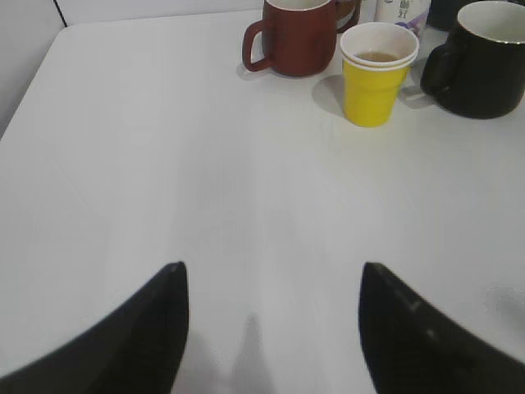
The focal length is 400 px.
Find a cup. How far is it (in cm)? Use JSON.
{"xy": [372, 81], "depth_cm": 37.2}
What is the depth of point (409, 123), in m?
0.42
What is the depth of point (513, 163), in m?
0.38
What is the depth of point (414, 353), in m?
0.08
